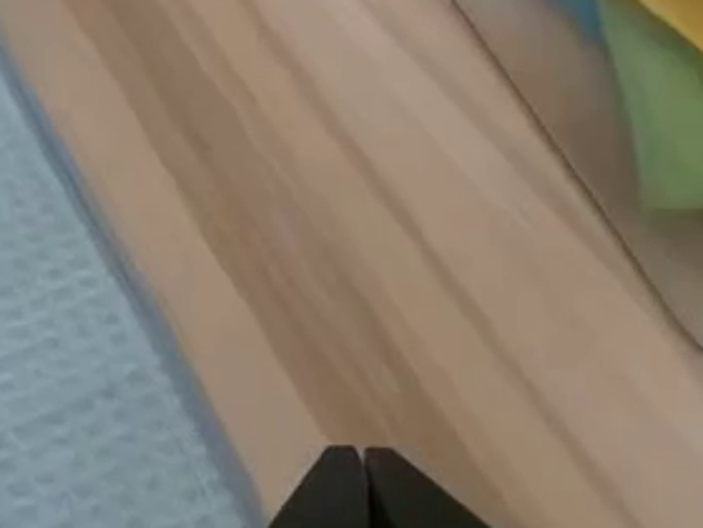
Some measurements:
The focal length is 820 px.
Of the point at <636, 325> and the point at <292, 96>, the one in front from the camera's view is the point at <636, 325>.
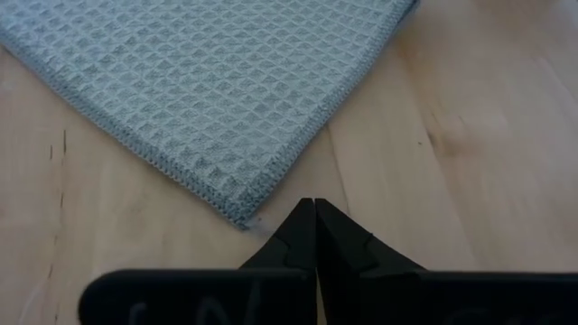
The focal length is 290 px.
Of the point at <410, 54> and the point at <414, 134>, the one in front from the camera's view is the point at <414, 134>.
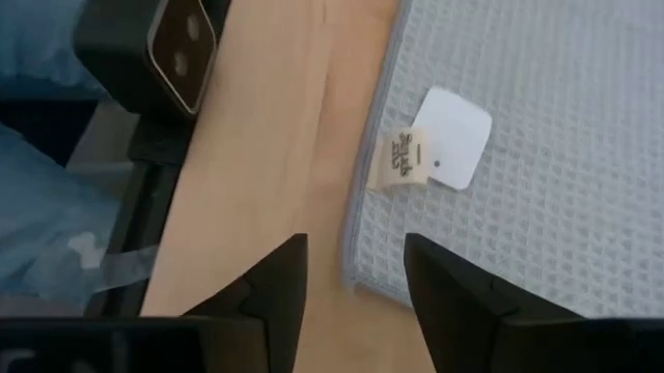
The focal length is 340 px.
Of the point at <272, 64> and the point at <121, 217>, the one in front from the camera's view is the point at <121, 217>.
